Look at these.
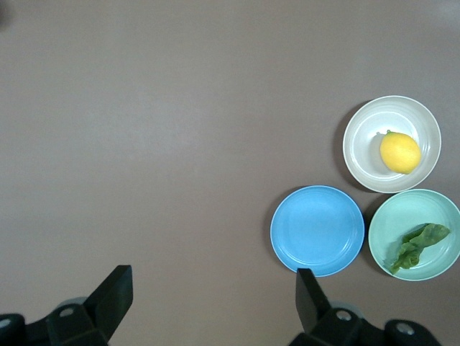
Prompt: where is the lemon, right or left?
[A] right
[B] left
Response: A

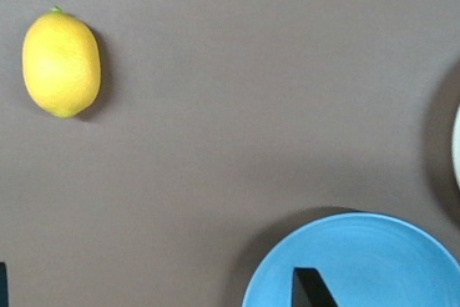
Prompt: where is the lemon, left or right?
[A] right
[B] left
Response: B

